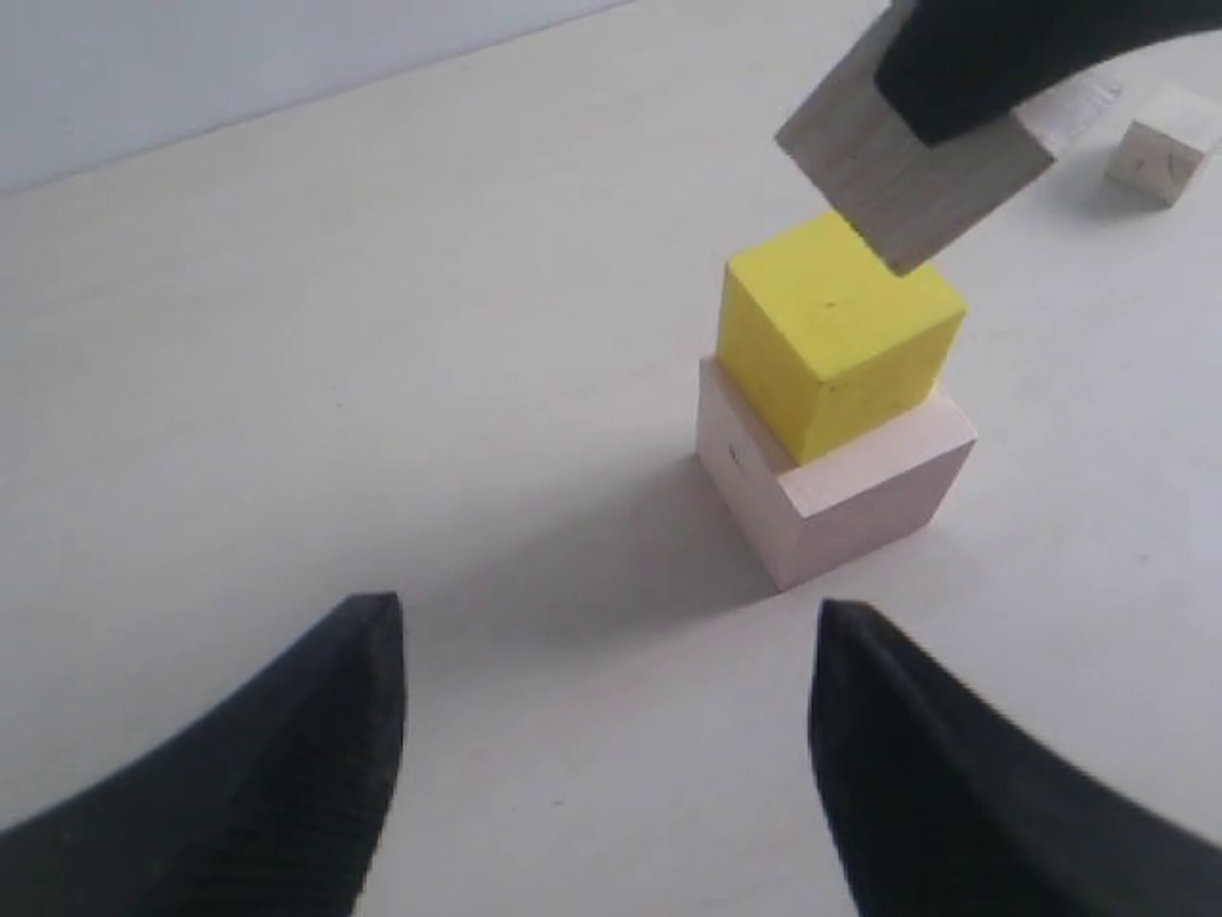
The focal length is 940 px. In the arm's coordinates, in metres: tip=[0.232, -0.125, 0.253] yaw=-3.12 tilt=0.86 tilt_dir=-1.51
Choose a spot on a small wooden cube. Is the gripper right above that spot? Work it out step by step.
Small wooden cube: at (812, 516)
Going straight down, the gripper lands at: (644, 845)
Gap right in the picture ~ 0.065 m
Gap up in the picture ~ 0.107 m
Picture right, in the arm's axes = (cos(yaw), sin(yaw)) = (cos(-3.12), sin(-3.12)) = (-1.000, -0.022)
Picture up, in the arm's axes = (-sin(yaw), cos(yaw)) = (0.022, -1.000)
Move = gap right * picture right + gap up * picture up = 0.065 * (-1.000, -0.022) + 0.107 * (0.022, -1.000) = (-0.063, -0.108) m
New position = tip + move = (0.232, -0.125) + (-0.063, -0.108) = (0.169, -0.233) m
Distance to move = sqrt((-0.063)**2 + (-0.108)**2) = 0.125 m
Lined up (within 0.02 m)? 0.125 >= 0.02, so no
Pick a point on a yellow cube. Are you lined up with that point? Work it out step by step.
Yellow cube: at (833, 344)
Going straight down, the gripper lands at: (644, 845)
Gap right in the picture ~ 0.067 m
Gap up in the picture ~ 0.144 m
Picture right, in the arm's axes = (cos(yaw), sin(yaw)) = (cos(-3.12), sin(-3.12)) = (-1.000, -0.022)
Picture up, in the arm's axes = (-sin(yaw), cos(yaw)) = (0.022, -1.000)
Move = gap right * picture right + gap up * picture up = 0.067 * (-1.000, -0.022) + 0.144 * (0.022, -1.000) = (-0.064, -0.145) m
New position = tip + move = (0.232, -0.125) + (-0.064, -0.145) = (0.168, -0.270) m
Distance to move = sqrt((-0.064)**2 + (-0.145)**2) = 0.158 m
Lined up (within 0.02 m)? 0.158 >= 0.02, so no
